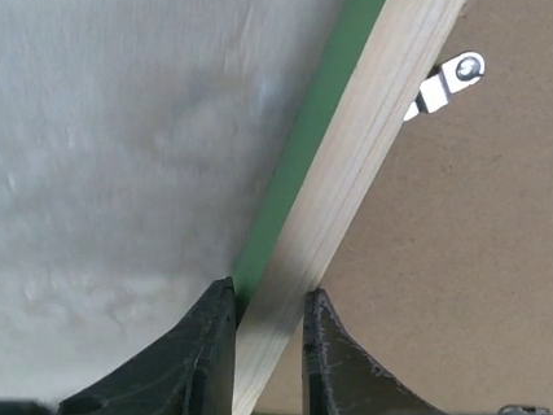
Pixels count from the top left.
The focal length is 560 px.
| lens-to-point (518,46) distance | 12 centimeters |
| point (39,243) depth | 14 centimeters |
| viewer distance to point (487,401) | 20 centimeters |
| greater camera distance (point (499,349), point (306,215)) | Point (499,349) |
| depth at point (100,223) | 14 centimeters |
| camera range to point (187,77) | 12 centimeters |
